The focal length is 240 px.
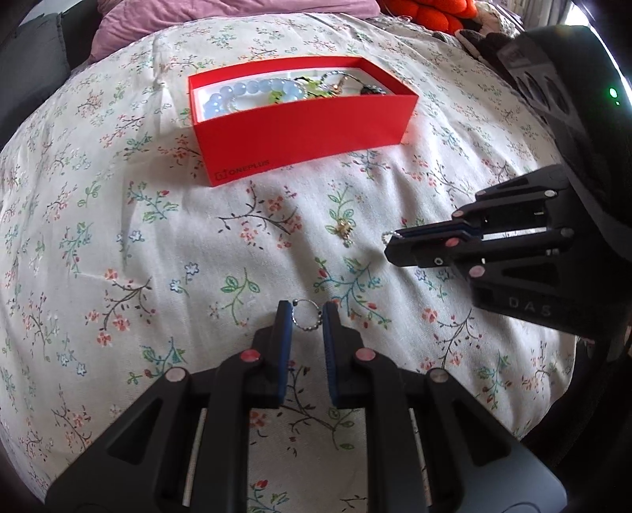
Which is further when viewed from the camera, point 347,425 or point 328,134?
point 328,134

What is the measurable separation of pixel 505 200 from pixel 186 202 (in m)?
0.205

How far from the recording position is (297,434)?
0.329ft

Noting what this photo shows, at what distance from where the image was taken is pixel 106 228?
136 mm

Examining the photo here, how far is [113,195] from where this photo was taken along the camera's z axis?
14.8 cm

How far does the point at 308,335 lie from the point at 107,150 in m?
0.257

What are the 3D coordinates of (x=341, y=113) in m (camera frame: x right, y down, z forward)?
(0.026, -0.097, 0.153)

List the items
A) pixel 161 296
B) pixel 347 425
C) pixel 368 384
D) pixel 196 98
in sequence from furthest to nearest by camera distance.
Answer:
1. pixel 196 98
2. pixel 161 296
3. pixel 347 425
4. pixel 368 384

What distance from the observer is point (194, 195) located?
0.522ft

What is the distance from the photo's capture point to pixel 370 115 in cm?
16.4

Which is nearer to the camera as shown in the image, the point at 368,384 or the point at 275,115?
the point at 368,384

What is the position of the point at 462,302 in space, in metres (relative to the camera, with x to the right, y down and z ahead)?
(0.109, 0.038, 0.141)

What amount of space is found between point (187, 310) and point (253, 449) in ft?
0.283

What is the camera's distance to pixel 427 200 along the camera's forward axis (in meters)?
0.175

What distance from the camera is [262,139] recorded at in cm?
14.9

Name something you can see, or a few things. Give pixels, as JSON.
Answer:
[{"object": "silver beaded ring", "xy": [305, 314]}]

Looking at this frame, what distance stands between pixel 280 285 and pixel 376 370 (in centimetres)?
8.1

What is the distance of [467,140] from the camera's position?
0.754ft
